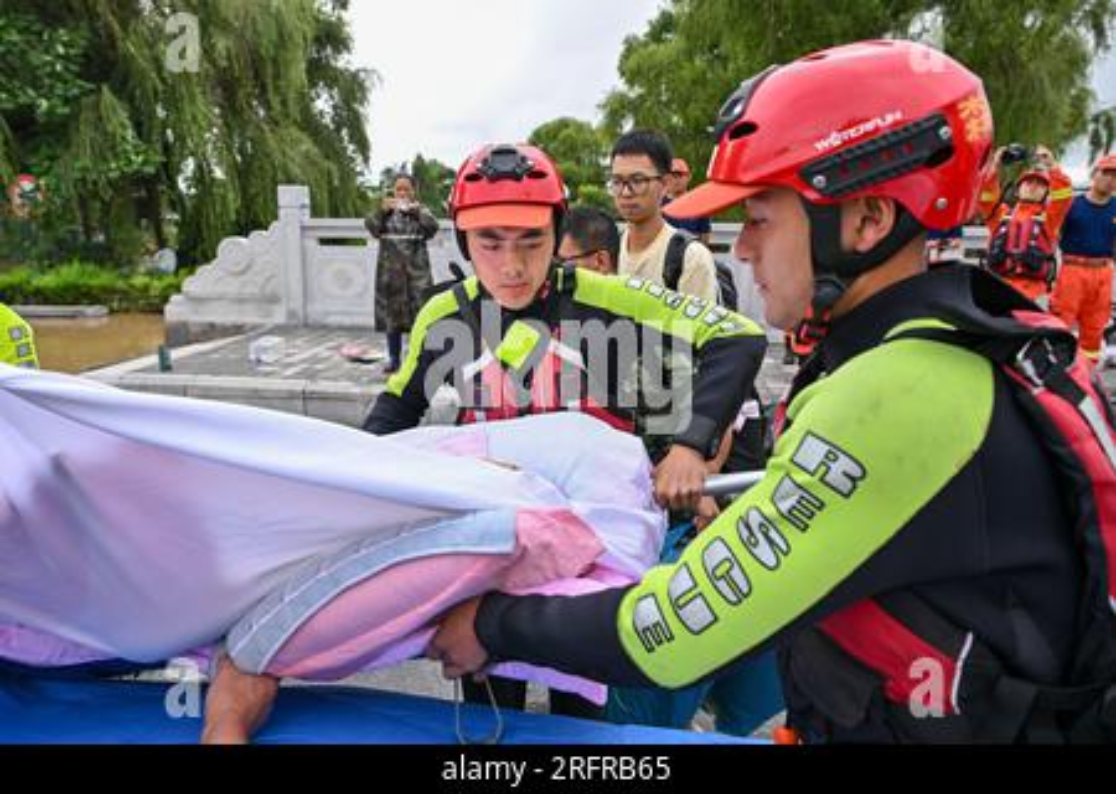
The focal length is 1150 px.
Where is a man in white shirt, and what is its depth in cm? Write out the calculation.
Position in the image: (648, 219)
Edge pixels: (623, 135), (680, 291)
Apparent size = √((680 - 623)² + (291 - 135)²) = 166 px
Real size ≈ 47.9 cm
Distance from the camera = focal length · real size / apparent size = 1150 · 47.9 / 166 = 331.8 cm
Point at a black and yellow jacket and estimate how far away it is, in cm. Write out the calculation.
Position in the image: (849, 532)
Edge pixels: (492, 656), (1032, 437)
Apparent size = √((1032 - 492)² + (656 - 437)²) = 583 px
Real size ≈ 55.7 cm
Distance from the camera = focal length · real size / apparent size = 1150 · 55.7 / 583 = 109.9 cm
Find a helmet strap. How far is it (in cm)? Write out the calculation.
Position in the image: (841, 261)
Edge pixels: (794, 338), (896, 202)
Apparent size = √((896 - 794)² + (338 - 202)²) = 170 px
Real size ≈ 18.1 cm
Distance from the camera = focal length · real size / apparent size = 1150 · 18.1 / 170 = 122.4 cm
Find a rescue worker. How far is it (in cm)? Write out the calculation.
Position in the image: (854, 447)
Edge pixels: (819, 740), (894, 40)
Apparent size = √((894 - 819)² + (740 - 40)²) = 704 px
Real size ≈ 69.7 cm
Distance from the camera = focal length · real size / apparent size = 1150 · 69.7 / 704 = 113.9 cm
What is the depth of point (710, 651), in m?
1.144
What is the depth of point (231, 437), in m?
1.373
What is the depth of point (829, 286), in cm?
122.5
